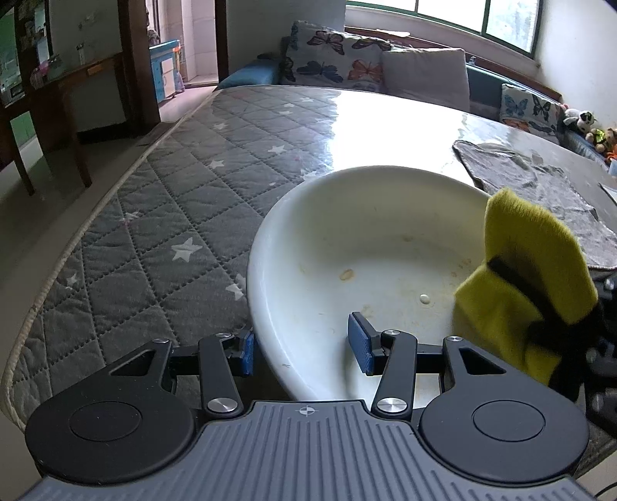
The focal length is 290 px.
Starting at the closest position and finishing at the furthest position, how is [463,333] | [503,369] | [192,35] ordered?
[503,369], [463,333], [192,35]

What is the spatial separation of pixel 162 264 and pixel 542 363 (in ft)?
0.885

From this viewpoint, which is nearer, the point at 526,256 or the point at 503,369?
the point at 503,369

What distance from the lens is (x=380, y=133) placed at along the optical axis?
0.398m

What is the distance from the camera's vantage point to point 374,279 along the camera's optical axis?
199 millimetres

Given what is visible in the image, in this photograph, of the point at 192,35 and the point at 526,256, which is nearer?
the point at 526,256

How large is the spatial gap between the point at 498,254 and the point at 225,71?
2.114 metres

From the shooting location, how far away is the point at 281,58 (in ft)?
4.808

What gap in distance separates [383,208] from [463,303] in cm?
10.5

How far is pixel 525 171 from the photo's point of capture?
372 millimetres

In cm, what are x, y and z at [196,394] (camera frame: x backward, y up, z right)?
(-13.3, -7.5, -6.0)

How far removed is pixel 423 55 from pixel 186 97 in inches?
99.17

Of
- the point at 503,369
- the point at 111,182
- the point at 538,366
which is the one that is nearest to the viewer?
the point at 503,369

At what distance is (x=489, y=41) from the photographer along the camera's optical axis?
67.57 inches

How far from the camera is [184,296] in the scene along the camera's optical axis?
0.187 meters

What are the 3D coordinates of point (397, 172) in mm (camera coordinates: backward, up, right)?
(-231, 69, 76)

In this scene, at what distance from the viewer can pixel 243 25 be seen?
142.3cm

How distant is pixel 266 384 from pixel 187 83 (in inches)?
162.79

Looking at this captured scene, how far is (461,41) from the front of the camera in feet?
5.849

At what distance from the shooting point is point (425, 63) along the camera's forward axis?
53.40 inches

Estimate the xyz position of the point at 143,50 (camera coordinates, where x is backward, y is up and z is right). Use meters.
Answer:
(-1.582, 1.614, -1.304)

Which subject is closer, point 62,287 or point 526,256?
point 526,256

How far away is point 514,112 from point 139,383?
2.292 metres
